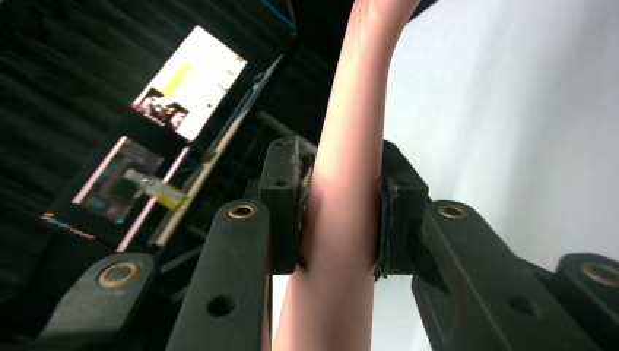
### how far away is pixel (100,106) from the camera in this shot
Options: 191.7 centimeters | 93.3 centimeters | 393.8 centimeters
191.7 centimeters

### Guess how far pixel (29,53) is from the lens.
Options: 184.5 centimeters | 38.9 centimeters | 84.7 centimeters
184.5 centimeters

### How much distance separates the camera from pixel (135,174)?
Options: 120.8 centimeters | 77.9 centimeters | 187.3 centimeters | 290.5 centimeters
120.8 centimeters

